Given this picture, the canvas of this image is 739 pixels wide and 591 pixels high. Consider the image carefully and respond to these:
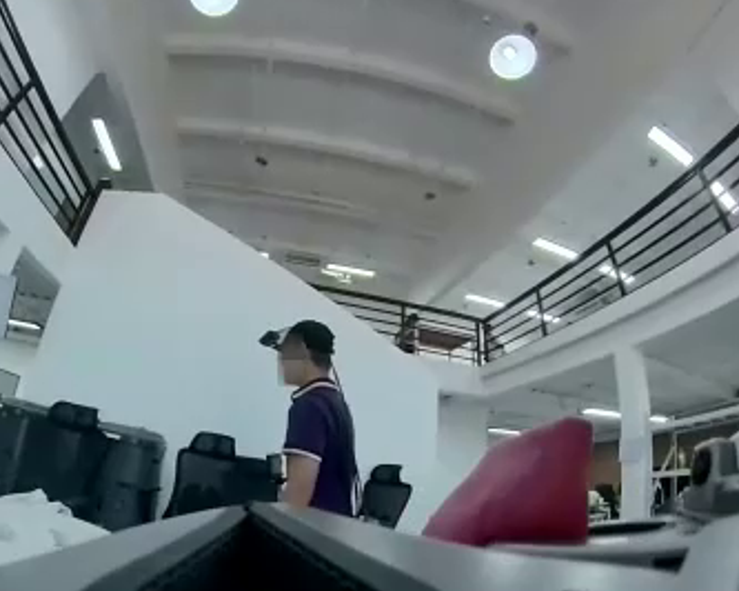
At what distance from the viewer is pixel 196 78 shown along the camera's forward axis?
4.665 m

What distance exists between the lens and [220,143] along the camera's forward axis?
576.2cm

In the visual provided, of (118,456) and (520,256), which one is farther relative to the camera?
(520,256)

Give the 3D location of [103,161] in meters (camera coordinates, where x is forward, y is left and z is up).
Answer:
(4.632, 4.523, 2.663)

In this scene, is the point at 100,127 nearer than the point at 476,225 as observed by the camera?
Yes

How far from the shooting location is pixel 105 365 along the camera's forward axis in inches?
90.91

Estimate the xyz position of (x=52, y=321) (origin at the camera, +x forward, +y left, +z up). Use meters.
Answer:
(2.272, 3.003, -0.164)

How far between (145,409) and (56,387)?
928 millimetres

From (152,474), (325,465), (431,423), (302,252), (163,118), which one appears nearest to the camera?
(325,465)

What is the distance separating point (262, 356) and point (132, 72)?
13.768ft

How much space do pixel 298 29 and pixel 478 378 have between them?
240.35 inches

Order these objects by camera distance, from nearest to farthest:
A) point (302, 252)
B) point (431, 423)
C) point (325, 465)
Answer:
point (325, 465)
point (431, 423)
point (302, 252)

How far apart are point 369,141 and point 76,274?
5338mm

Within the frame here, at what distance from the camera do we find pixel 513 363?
5.206 m

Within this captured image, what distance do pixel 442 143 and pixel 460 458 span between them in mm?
5795

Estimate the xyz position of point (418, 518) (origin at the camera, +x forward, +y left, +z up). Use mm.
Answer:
(2850, -577, -2025)

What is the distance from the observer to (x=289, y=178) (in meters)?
6.726

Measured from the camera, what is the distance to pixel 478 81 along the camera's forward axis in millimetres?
5270

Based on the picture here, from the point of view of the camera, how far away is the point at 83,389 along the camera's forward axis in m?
2.134

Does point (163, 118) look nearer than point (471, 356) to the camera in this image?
Yes

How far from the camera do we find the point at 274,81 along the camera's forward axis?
498.3cm

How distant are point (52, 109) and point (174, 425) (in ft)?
10.718

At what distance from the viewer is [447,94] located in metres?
5.273
